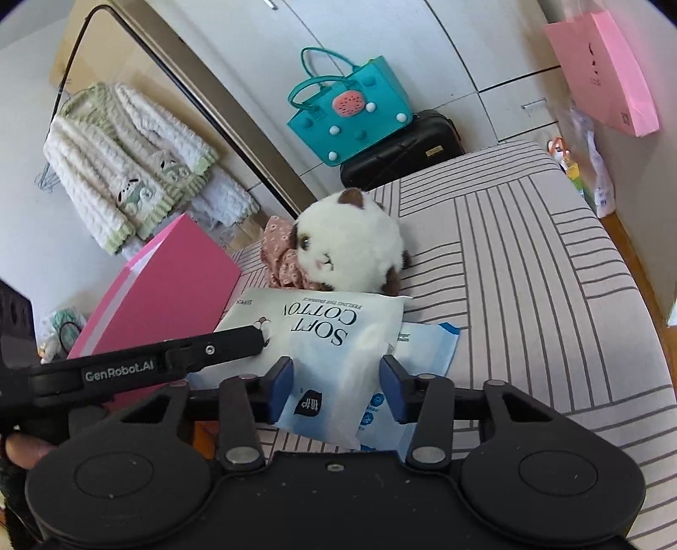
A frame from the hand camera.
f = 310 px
[request] Work out which of point (103, 259) and point (277, 325) is closer to the camera.
[reply] point (277, 325)
[request] From the camera, how far is point (273, 148)?
[reply] 123.6 centimetres
[request] Tell me: point (328, 33) or point (241, 264), which is nearer the camera?
[reply] point (241, 264)
[request] Estimate how far point (103, 259) lies from point (241, 264) in the physical scene.
[reply] 138.6 centimetres
[request] Depth to point (264, 162), please.
[reply] 122.1 centimetres
[request] So how far away from us is point (584, 397) in this picture?
[reply] 10.4 centimetres
